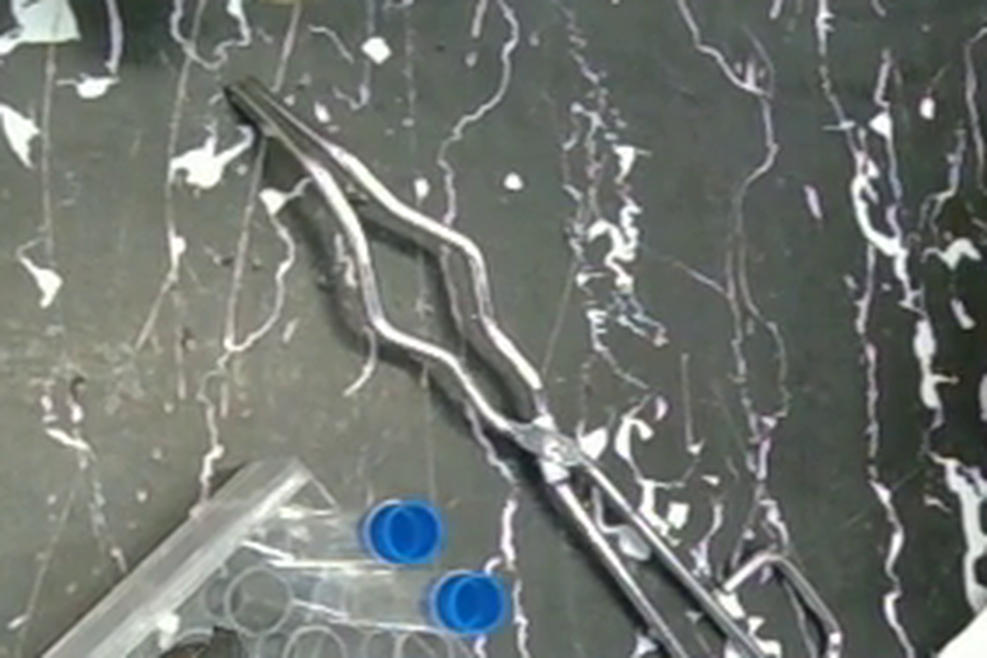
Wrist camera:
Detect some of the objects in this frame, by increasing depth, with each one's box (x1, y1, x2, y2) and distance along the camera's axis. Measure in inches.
- blue cap: [360, 500, 444, 567], 11.9 in
- blue cap: [427, 570, 511, 637], 12.1 in

